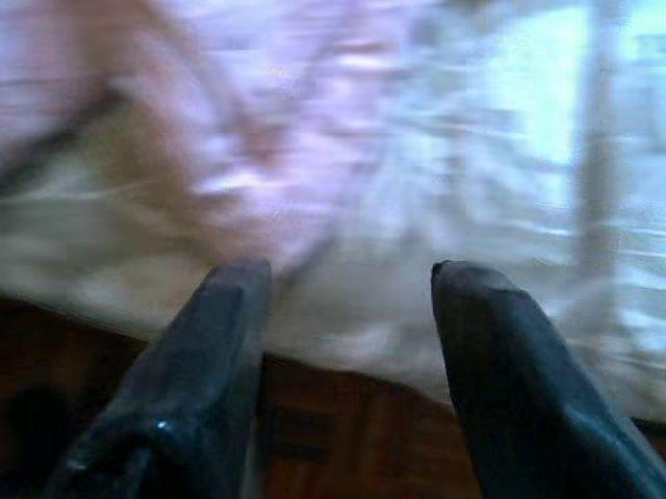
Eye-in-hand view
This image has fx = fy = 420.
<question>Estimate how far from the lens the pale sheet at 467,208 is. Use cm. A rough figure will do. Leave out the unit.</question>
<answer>26</answer>
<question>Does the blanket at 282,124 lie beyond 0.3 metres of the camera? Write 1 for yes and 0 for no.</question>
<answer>0</answer>
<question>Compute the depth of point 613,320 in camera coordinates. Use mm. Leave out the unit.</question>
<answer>262</answer>
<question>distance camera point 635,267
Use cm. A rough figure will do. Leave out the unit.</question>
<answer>26</answer>
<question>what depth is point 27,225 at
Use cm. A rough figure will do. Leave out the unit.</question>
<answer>23</answer>
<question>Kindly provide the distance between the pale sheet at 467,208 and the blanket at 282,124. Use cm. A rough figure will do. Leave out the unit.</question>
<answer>12</answer>
